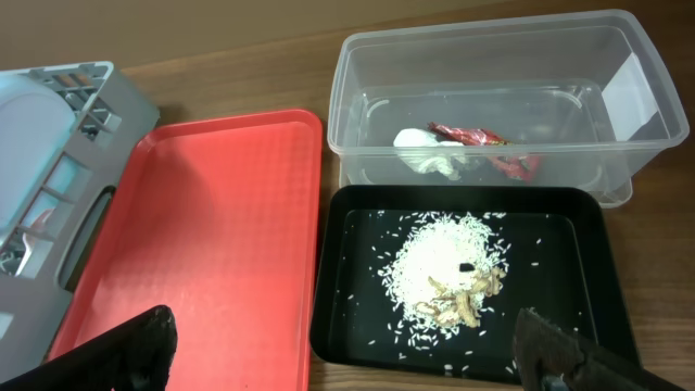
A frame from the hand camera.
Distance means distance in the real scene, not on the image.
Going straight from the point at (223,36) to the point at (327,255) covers 18.8in.
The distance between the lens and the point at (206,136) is 21.1in.
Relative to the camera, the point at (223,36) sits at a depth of 24.8in.
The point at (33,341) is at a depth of 15.4in.
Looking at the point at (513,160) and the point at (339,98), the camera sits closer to the point at (513,160).
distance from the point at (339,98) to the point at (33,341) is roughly 17.3in
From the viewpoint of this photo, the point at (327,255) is 14.7in away.
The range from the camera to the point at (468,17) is 22.3in.
